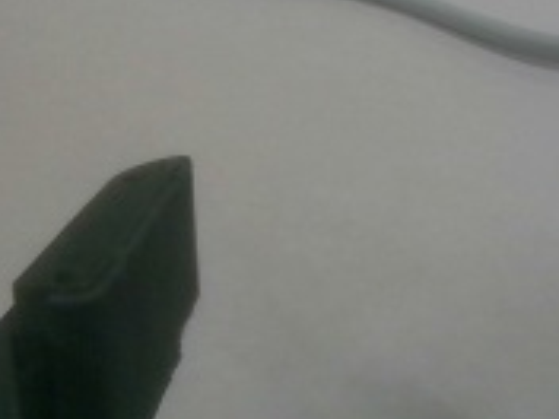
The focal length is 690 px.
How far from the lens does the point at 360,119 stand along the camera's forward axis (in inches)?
7.71

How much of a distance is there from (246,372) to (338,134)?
7.5cm

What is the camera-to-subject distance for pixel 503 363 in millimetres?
143

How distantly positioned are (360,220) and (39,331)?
0.365 feet

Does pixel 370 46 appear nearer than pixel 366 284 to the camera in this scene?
No

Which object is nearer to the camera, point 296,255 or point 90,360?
point 90,360

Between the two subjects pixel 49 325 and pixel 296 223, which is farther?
pixel 296 223

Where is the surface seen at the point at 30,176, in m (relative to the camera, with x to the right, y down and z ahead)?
(-0.066, -0.009, 0.190)

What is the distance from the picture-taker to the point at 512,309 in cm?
15.1

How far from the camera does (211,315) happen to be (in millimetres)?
156

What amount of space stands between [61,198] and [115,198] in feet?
0.343

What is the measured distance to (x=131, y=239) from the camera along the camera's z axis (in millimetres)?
76

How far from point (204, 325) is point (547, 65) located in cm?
13.3

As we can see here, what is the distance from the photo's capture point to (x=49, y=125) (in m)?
0.203

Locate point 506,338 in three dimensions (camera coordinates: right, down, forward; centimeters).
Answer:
(4.9, 2.8, 14.7)

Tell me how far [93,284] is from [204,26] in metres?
0.176

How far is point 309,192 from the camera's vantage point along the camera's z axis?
17.9 cm

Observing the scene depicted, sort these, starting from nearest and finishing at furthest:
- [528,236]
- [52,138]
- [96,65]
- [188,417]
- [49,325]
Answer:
[49,325]
[188,417]
[528,236]
[52,138]
[96,65]

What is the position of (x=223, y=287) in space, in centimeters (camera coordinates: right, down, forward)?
(-1.2, 1.7, 16.1)

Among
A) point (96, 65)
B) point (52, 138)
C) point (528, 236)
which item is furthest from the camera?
point (96, 65)

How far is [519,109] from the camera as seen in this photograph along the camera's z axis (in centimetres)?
19.4

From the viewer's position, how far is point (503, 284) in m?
0.156

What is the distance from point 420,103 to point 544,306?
7.4cm
